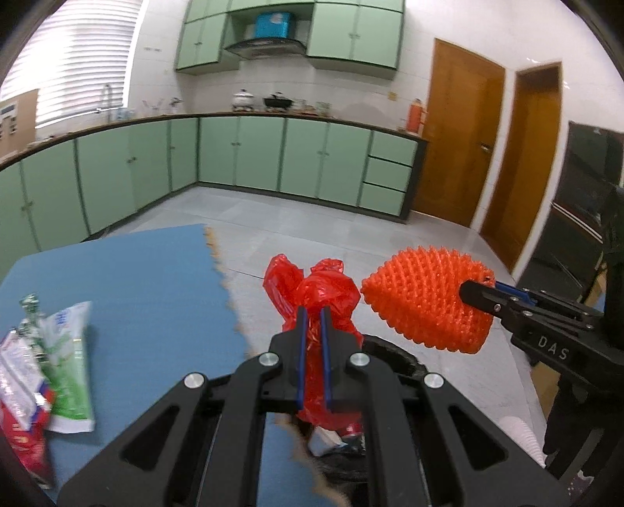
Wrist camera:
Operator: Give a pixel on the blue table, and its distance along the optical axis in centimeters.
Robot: 148,281, 27.2 centimeters
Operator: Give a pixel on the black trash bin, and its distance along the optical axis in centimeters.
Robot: 394,353, 48.3 centimeters
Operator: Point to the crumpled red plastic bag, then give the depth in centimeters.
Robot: 312,293, 12.2 centimeters
